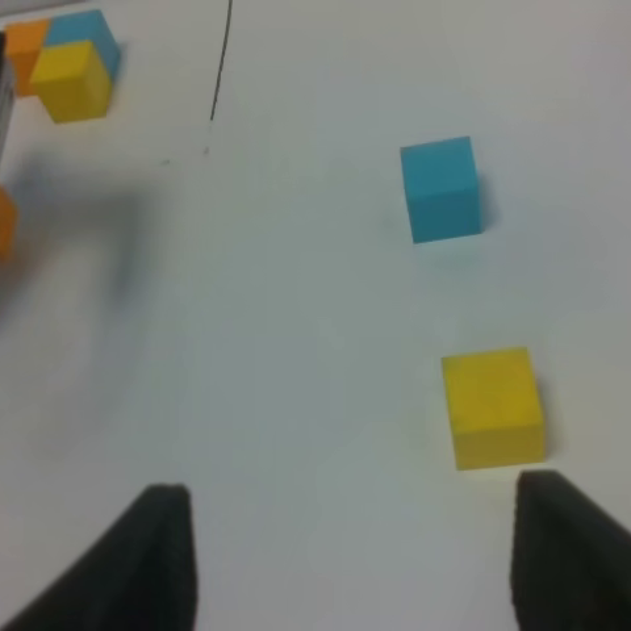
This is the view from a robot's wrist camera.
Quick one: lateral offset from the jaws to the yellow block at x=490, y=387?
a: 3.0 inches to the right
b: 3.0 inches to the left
a
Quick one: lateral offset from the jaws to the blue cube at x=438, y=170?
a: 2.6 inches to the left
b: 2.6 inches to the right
b
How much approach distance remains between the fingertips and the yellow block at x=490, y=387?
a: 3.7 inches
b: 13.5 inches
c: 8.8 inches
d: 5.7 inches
c
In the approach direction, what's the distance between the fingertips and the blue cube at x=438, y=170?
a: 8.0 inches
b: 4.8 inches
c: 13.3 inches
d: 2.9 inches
c
